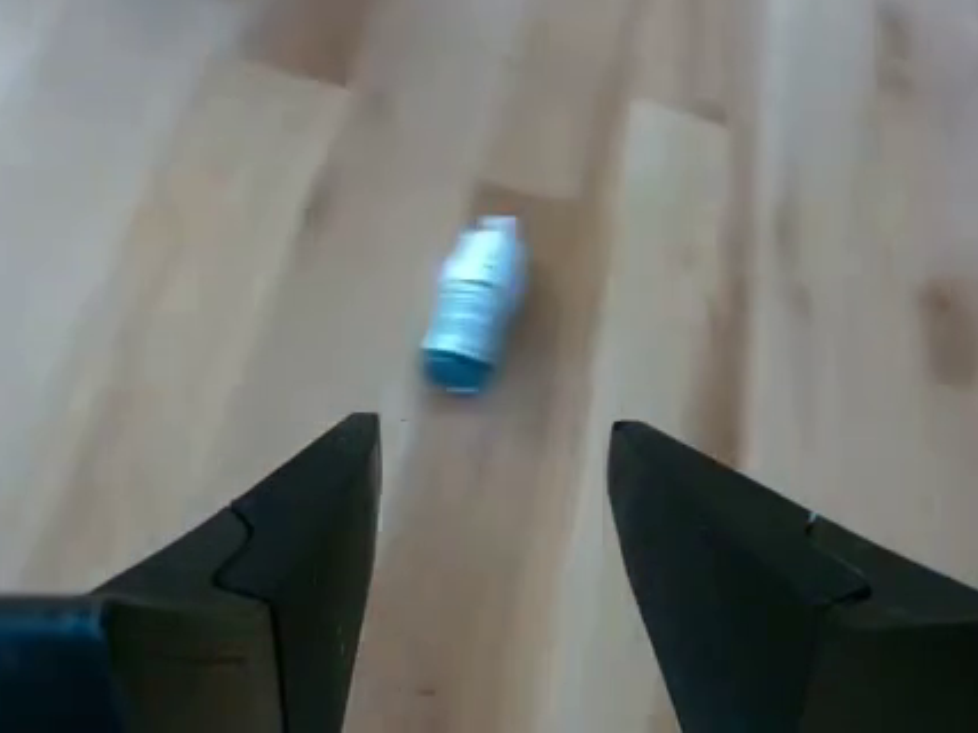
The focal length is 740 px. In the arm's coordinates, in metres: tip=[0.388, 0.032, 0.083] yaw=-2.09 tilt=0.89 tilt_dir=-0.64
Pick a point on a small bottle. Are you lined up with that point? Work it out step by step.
Small bottle: at (479, 285)
Spot straight below the gripper: (439, 568)
Offset right in the image ≈ 0.007 m
Offset up in the image ≈ 0.067 m
Image right, in the arm's axes = (cos(yaw), sin(yaw)) = (cos(-2.09), sin(-2.09)) = (-0.496, -0.868)
Image up, in the arm's axes = (-sin(yaw), cos(yaw)) = (0.868, -0.496)
Move = offset right · image right + offset up · image up = 0.007 · (-0.496, -0.868) + 0.067 · (0.868, -0.496) = (0.055, -0.039) m
Target = tip + move = (0.388, 0.032) + (0.055, -0.039) = (0.443, -0.007) m
Distance to move = √(0.055² + (-0.039)²) = 0.067 m
Lined up (within 0.02 m)? 0.067 ≥ 0.02, so no
